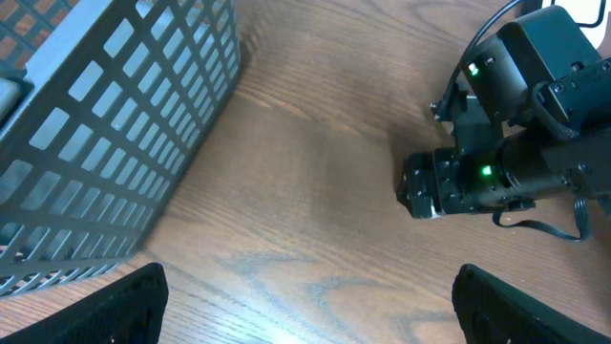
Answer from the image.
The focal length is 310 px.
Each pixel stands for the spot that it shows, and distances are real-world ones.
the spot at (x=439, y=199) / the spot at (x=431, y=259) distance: 125 millimeters
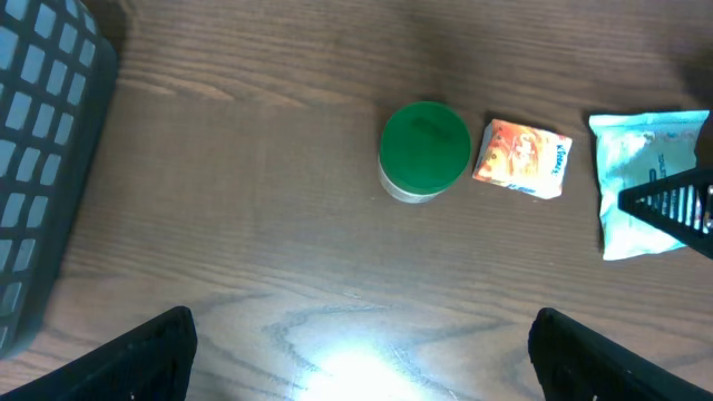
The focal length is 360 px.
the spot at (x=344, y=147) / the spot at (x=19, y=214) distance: 265 millimeters
